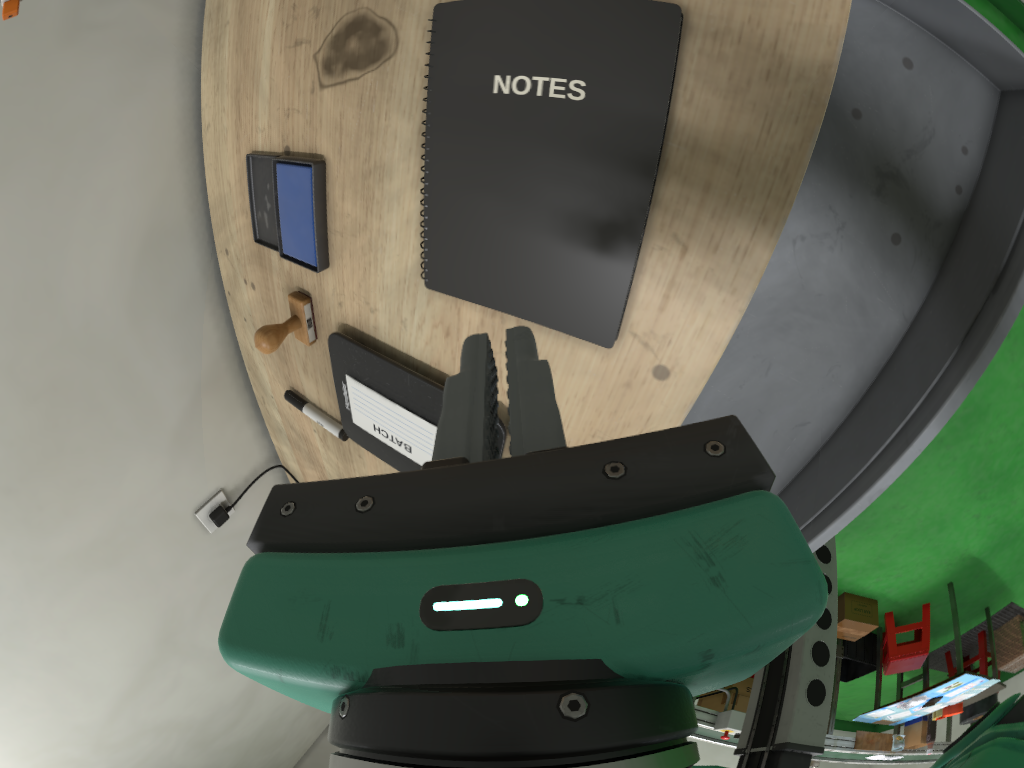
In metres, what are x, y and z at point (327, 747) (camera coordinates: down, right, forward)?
(2.589, -1.314, 1.741)

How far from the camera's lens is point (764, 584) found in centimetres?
4.5

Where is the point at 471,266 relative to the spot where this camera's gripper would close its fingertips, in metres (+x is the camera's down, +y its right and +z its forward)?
(-0.067, -0.023, 0.098)

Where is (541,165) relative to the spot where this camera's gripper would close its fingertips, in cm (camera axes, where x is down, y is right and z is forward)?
(-11.1, 2.1, 3.7)

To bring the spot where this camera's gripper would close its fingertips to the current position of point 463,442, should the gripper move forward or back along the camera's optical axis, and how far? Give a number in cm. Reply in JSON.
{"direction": "back", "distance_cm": 6.0}

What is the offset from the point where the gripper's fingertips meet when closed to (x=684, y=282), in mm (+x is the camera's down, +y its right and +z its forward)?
(-46, 106, 48)

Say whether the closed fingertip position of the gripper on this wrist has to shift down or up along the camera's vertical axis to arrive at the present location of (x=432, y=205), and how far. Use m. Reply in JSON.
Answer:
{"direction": "up", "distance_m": 0.109}

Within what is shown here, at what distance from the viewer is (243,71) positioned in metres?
0.260

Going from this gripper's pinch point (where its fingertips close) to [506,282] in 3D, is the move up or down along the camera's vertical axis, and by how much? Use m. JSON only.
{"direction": "up", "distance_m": 0.054}

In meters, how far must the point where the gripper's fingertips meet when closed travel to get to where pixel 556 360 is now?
0.128

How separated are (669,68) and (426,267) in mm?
211

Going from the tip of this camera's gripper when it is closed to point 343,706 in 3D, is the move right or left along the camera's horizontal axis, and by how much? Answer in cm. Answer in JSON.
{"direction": "left", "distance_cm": 1.9}

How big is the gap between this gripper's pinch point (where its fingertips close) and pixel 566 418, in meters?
0.161

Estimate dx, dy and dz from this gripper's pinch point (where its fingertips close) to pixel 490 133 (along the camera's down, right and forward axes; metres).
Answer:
(-0.135, -0.008, 0.039)

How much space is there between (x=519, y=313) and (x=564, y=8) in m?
0.197

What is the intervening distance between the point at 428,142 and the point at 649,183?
0.144 meters

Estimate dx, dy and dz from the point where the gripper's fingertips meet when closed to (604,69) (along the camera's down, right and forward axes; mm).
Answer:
(-148, 52, -10)

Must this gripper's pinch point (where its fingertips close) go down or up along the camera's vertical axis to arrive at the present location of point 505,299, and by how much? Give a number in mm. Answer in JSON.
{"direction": "up", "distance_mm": 44}

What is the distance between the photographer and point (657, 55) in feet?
0.454

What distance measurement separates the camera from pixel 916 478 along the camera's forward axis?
2.873 ft
